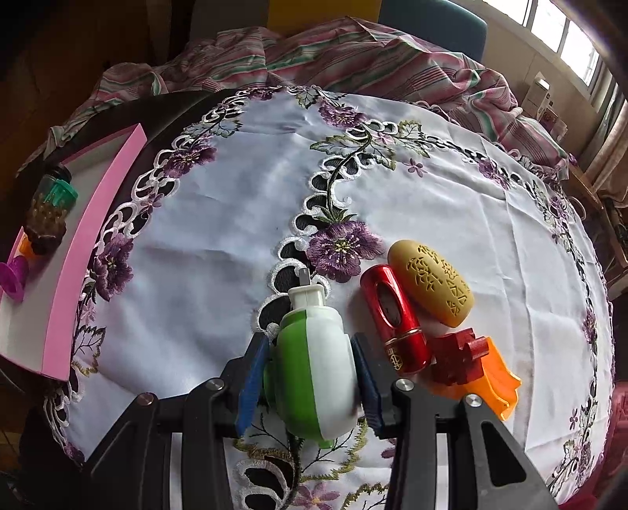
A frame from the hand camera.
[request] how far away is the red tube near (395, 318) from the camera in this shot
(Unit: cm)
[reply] Maybe 13.4 cm.
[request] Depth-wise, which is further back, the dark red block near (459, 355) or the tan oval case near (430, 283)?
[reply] Farther: the tan oval case
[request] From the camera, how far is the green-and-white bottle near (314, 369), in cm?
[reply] The camera is 9.1 cm from the green-and-white bottle near (314, 369).
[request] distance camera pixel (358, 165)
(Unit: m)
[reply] The camera is 0.223 m from pixel (358, 165).
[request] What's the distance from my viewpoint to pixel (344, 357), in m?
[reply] 0.096 m from the camera.
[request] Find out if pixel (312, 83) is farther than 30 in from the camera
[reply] no
